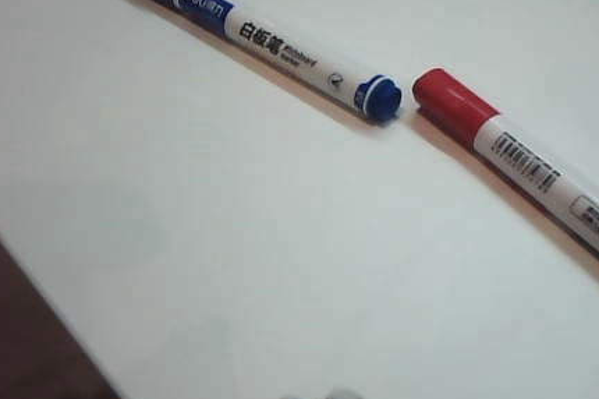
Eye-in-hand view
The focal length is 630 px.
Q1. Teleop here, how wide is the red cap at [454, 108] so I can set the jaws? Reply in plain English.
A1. The red cap at [454, 108] is approximately 16mm in width.

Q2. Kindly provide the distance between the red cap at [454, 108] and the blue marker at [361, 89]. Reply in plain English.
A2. Going straight from the red cap at [454, 108] to the blue marker at [361, 89] covers 34mm.

